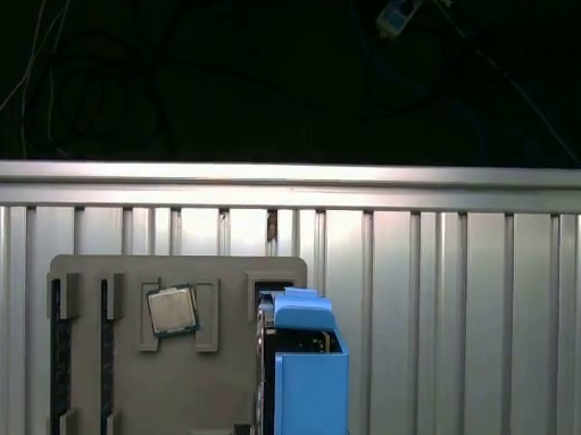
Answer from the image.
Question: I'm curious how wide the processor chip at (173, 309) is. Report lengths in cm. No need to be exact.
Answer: About 4 cm, judging by the image.

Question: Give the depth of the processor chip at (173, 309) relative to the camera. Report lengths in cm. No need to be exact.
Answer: Looks like 35 cm.

